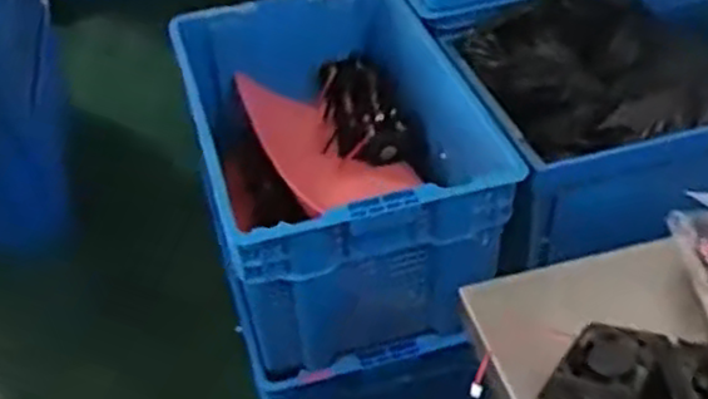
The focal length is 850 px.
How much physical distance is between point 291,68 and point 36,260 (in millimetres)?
711

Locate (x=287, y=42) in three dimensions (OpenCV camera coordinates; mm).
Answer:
(-117, -277, 1493)

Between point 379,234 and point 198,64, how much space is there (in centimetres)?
46.7

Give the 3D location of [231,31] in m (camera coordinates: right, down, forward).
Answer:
(-0.205, -0.278, 1.410)

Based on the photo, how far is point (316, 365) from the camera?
126.7 centimetres

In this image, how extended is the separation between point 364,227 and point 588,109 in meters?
0.49

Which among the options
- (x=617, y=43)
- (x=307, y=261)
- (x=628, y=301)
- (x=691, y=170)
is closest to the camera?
(x=628, y=301)

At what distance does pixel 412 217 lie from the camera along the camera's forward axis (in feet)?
3.70

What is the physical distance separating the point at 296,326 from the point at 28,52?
39.20 inches

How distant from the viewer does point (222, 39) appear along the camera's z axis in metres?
1.40

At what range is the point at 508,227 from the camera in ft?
3.95

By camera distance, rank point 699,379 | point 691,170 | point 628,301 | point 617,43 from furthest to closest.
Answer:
point 617,43 → point 691,170 → point 628,301 → point 699,379

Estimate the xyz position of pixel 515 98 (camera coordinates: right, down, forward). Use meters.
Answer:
(0.258, -0.161, 1.365)

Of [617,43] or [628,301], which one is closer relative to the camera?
[628,301]

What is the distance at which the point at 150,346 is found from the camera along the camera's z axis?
1.43 metres

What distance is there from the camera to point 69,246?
178.7cm

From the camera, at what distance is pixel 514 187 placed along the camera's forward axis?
1.16m

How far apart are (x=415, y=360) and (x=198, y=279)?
0.39 metres

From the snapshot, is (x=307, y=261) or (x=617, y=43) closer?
(x=307, y=261)

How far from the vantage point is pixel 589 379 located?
594 millimetres

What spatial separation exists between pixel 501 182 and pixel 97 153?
3.045 ft

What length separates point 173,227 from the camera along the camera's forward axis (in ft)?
5.77
